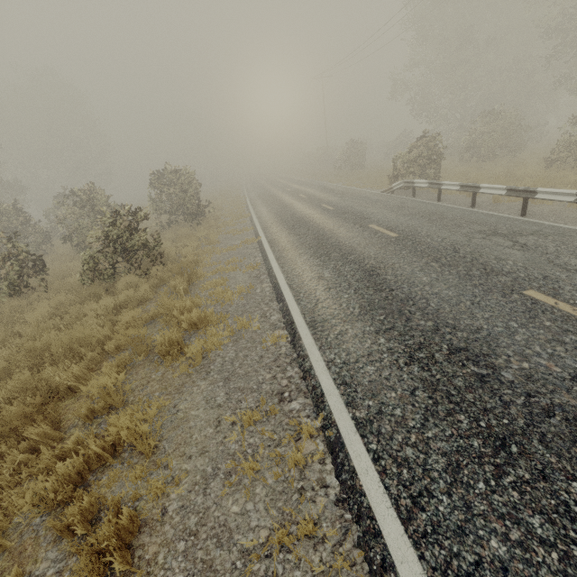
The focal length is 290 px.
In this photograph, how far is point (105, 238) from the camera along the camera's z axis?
340 inches

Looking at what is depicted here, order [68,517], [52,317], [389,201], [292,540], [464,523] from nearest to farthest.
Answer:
[464,523]
[292,540]
[68,517]
[52,317]
[389,201]

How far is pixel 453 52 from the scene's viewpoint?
2245 centimetres

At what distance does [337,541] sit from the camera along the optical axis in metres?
2.37

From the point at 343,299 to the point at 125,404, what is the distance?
4.03m

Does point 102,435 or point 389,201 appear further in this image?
point 389,201

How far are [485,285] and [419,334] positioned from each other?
1.90m

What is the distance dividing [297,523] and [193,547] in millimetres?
922

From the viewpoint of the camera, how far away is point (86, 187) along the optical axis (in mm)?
13891

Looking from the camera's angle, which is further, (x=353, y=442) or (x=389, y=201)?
(x=389, y=201)

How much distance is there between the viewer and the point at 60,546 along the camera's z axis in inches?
106

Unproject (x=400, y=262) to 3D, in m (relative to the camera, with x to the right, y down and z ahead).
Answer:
(2.58, -0.59, 6.62)

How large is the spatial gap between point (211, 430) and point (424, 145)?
16875mm

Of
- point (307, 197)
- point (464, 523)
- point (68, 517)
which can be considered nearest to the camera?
point (464, 523)

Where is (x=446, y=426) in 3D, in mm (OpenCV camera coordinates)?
(1583, 1385, 2887)

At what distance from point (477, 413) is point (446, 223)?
7.34 metres

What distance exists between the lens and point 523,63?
25188 mm

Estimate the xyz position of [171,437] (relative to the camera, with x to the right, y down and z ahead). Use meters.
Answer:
(-1.46, 1.87, 3.61)

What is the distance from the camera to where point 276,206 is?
17578mm

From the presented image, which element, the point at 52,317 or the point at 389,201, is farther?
the point at 389,201

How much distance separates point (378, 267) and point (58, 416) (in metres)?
6.56

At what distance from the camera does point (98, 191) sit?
1488 cm
